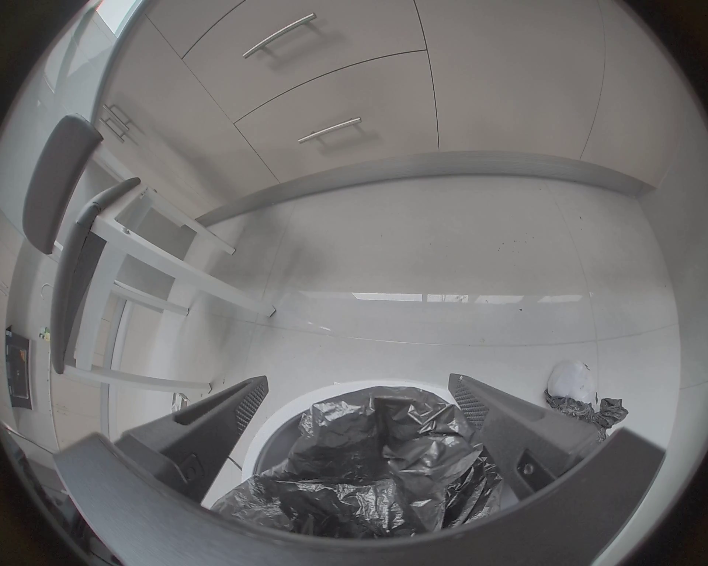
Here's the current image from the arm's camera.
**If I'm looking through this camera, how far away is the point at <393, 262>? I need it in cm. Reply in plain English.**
In camera coordinates, the point at <393, 262> has a depth of 41.7 centimeters.

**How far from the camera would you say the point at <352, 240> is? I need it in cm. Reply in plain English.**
The camera sees the point at <352, 240> at a depth of 48.2 centimeters.

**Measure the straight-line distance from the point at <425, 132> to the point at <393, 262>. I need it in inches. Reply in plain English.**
Going straight from the point at <425, 132> to the point at <393, 262> covers 11.7 inches.

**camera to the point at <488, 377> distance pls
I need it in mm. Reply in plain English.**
In this image, the depth of the point at <488, 377> is roughly 265 millimeters.

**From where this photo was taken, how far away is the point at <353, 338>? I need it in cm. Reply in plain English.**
In camera coordinates, the point at <353, 338> has a depth of 37.7 centimeters.

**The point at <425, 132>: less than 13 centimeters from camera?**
no

